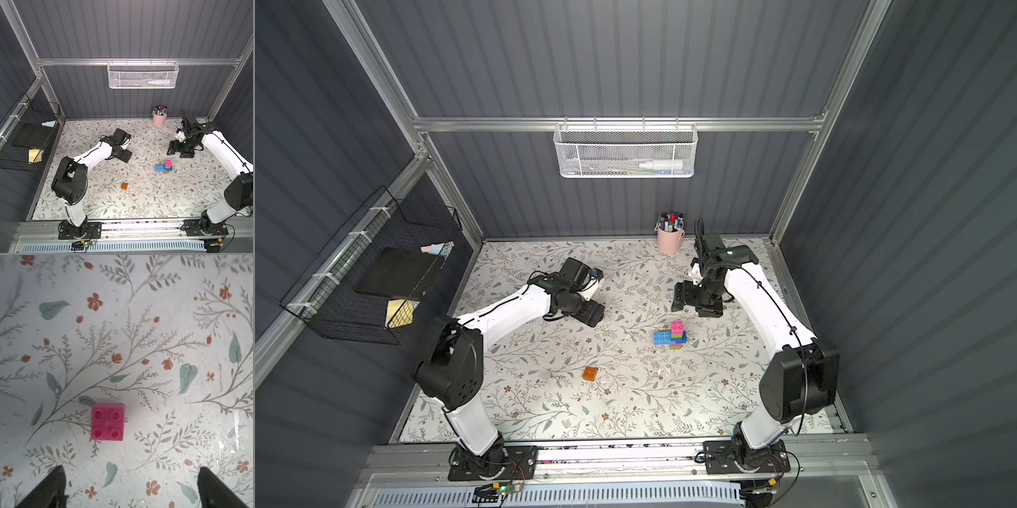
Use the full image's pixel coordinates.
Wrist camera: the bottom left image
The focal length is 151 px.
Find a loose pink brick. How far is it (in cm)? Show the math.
Position in the image: (108, 422)
Edges: (107, 440), (108, 403)
Apparent size = sqrt((108 - 107)^2 + (440 - 403)^2) = 37 px
Real size: about 3.4 cm
Depth = focal length * real size / apparent size = 151 * 3.4 / 37 = 13.9 cm
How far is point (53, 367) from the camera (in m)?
0.16
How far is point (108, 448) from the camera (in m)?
0.17
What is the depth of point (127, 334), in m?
0.16
